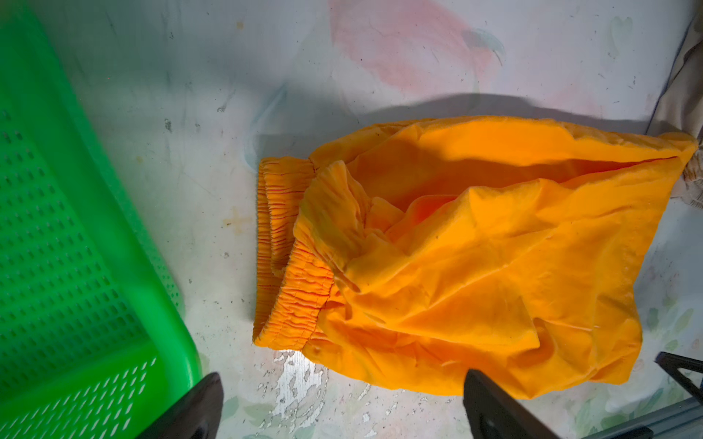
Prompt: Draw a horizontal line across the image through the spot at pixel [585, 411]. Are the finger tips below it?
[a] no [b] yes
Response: a

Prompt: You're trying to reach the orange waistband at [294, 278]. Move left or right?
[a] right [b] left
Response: b

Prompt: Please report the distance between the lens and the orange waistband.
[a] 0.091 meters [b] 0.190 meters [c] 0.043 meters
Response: b

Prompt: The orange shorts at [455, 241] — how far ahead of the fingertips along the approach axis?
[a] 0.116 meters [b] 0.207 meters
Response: a

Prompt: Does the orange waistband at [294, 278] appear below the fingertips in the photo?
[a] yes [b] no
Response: b

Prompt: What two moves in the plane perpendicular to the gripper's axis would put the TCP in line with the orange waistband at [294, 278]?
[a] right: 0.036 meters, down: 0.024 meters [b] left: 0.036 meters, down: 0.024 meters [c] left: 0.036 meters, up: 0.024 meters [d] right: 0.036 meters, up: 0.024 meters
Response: b

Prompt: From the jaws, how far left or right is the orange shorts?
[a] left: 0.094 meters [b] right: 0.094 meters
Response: b

